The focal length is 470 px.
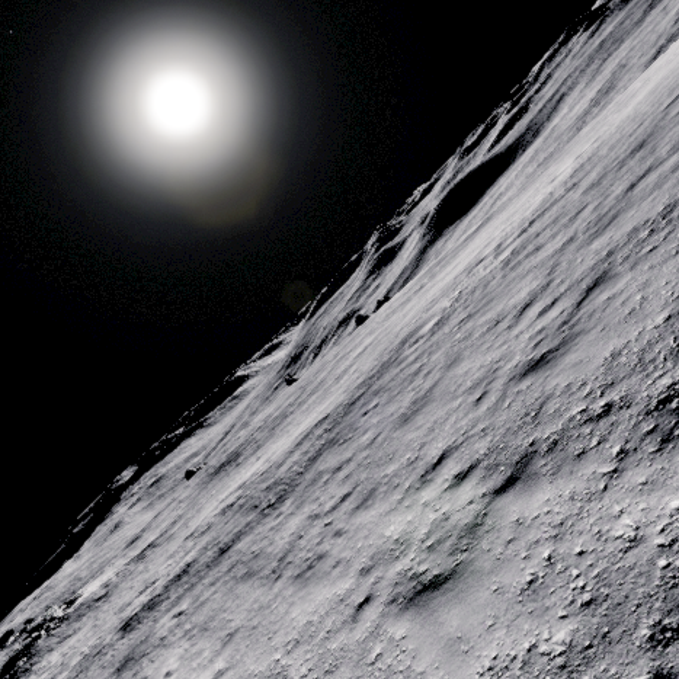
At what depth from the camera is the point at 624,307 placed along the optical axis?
6816 mm

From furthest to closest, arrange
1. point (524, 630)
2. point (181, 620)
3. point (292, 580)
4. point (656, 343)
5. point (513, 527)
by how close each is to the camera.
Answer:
1. point (181, 620)
2. point (292, 580)
3. point (656, 343)
4. point (513, 527)
5. point (524, 630)

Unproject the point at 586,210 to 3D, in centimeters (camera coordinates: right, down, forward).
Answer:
(628, -327, 1203)

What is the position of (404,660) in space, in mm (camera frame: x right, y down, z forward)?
(692, 3416, 4890)

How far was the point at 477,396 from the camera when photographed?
8.78 metres

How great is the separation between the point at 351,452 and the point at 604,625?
9.60 metres

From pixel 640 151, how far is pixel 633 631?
1219cm

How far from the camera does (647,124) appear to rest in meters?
13.1

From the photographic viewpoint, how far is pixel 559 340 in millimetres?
7703

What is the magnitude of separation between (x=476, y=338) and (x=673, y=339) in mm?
6209

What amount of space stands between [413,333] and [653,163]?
999cm

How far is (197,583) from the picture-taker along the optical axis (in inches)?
595

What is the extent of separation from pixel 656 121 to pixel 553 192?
4.75 meters

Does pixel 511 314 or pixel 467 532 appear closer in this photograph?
pixel 467 532

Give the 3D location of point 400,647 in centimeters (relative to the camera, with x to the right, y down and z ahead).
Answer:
(67, 342, 510)

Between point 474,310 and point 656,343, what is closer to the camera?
point 656,343

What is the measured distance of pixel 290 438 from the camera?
24.1 metres

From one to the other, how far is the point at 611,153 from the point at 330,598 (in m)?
14.6

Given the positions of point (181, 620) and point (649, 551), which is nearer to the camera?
point (649, 551)

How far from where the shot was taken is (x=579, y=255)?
32.8ft

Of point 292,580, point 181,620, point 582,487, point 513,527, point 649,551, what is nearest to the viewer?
point 649,551

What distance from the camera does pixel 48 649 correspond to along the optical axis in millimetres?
30968

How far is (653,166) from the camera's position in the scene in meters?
10.3
